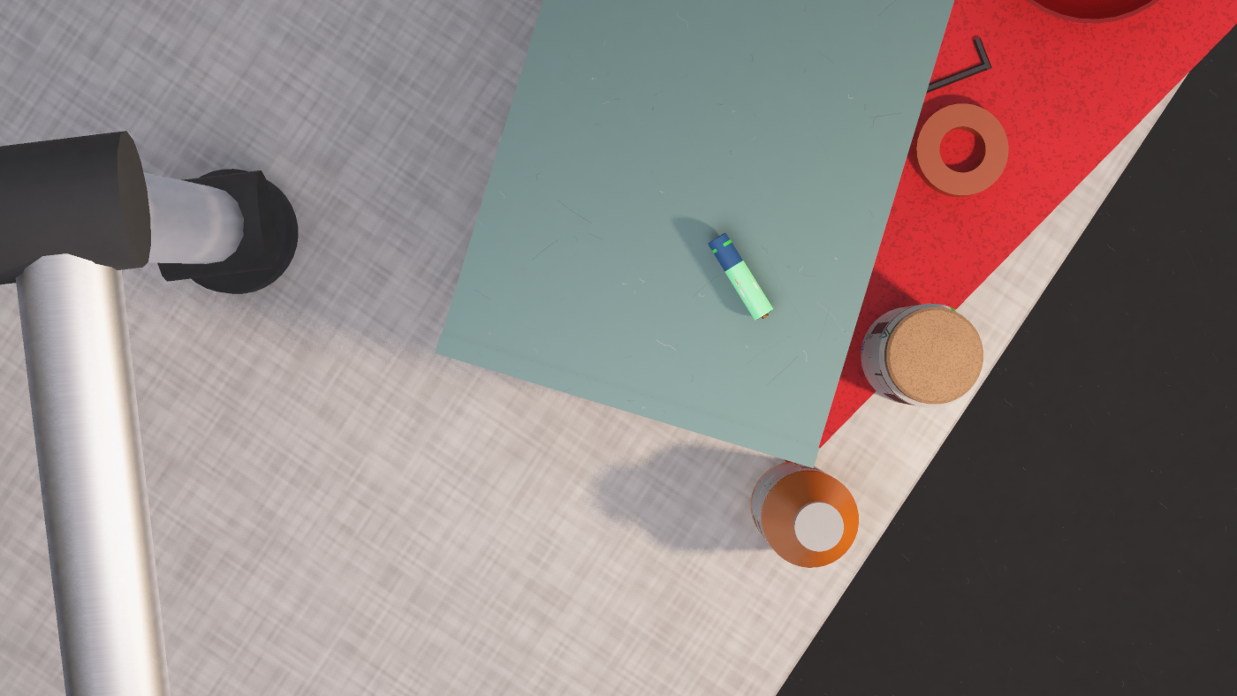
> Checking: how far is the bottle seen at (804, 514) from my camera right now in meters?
1.37 m.
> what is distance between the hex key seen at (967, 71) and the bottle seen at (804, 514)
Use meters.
0.37 m.
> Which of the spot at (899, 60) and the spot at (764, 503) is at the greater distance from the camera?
The spot at (764, 503).
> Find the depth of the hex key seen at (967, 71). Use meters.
1.56 m.
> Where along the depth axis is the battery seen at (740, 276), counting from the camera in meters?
1.08 m.
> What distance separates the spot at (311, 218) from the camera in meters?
1.56 m.
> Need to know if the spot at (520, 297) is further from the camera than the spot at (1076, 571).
No.
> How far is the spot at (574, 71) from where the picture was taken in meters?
1.09 m.
